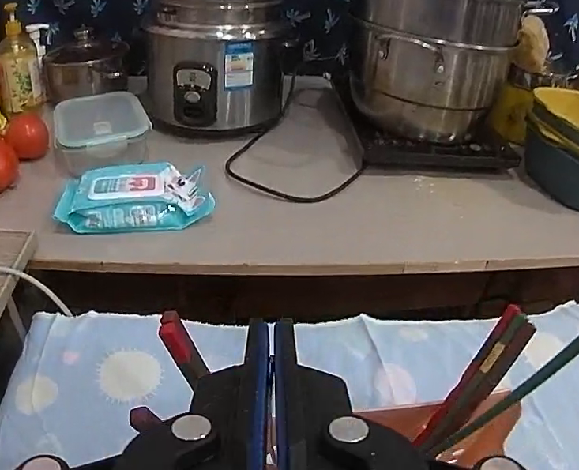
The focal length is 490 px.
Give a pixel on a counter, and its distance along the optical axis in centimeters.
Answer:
(349,231), 61.8 centimeters

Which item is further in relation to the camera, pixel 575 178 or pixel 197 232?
pixel 575 178

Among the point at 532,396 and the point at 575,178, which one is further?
the point at 575,178

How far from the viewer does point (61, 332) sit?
0.46 metres

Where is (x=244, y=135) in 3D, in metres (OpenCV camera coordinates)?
(-0.077, -0.170, 0.817)

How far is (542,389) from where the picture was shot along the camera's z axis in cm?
44.9

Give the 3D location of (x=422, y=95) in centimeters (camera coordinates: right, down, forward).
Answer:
(20.1, -20.5, 68.6)

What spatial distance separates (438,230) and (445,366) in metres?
0.22

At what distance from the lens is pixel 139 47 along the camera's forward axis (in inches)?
38.18

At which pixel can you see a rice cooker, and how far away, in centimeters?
[219, 64], 70.6 centimeters

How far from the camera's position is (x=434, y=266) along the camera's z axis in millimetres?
581

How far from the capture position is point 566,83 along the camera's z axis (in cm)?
85.0

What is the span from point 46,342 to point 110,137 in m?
0.32

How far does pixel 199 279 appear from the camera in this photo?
23.13 inches

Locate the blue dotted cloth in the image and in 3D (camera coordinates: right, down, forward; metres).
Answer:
(571, 450), at (0.277, 0.215, 0.385)

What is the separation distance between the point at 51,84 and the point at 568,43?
1.09 m

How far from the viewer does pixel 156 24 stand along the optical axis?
700mm

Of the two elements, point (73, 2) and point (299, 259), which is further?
point (73, 2)

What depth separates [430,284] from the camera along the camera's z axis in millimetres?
724

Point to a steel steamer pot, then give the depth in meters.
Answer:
(437, 32), 0.625 meters

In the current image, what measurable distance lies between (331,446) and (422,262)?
0.52m
